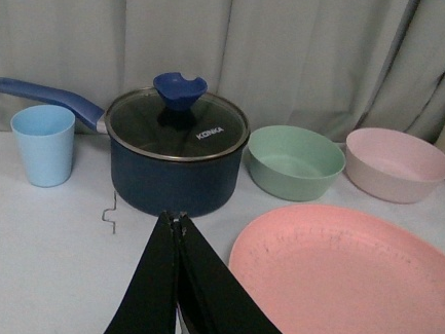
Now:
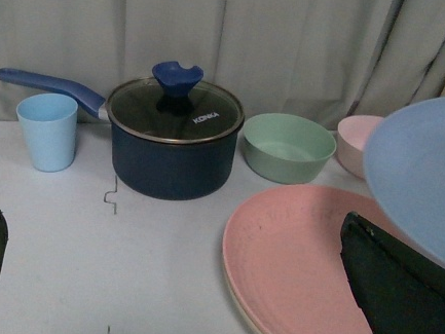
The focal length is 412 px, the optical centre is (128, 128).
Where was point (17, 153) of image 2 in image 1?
[12, 166]
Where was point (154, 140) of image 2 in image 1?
[155, 157]
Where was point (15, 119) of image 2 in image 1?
[10, 131]
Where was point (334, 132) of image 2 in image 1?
[342, 144]
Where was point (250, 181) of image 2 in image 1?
[254, 197]
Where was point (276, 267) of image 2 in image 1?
[285, 295]
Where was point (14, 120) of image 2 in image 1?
[9, 131]
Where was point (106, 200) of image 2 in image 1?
[104, 219]
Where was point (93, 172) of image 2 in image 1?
[90, 187]
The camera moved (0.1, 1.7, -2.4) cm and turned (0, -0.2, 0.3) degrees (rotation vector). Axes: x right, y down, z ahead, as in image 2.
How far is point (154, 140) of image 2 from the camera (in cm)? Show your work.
Same point in image 1: (155, 157)
Lens distortion: small
Corrected for the turn = (155, 157) rotated by (0, 0.2, -0.3) degrees = (157, 157)
Parallax in y = 157 - 140 = 17 px
Pixels from centre = 157 - 128 = 29 px
Depth = (focal length * move down - pixels from centre * move ahead) / parallax = (412 * 1.7 - 29 * (-2.4)) / 17 = (700.4 - (-69.6)) / 17 = 770 / 17 = 45.3 cm
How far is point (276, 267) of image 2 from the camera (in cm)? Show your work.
Same point in image 1: (285, 295)
Lens distortion: small
Corrected for the turn = (285, 295) rotated by (0, 0.2, -0.3) degrees = (288, 294)
Parallax in y = 294 - 267 = 27 px
Pixels from centre = 294 - 128 = 166 px
Depth = (focal length * move down - pixels from centre * move ahead) / parallax = (412 * 1.7 - 166 * (-2.4)) / 27 = (700.4 - (-398.4)) / 27 = 1098.8 / 27 = 40.7 cm
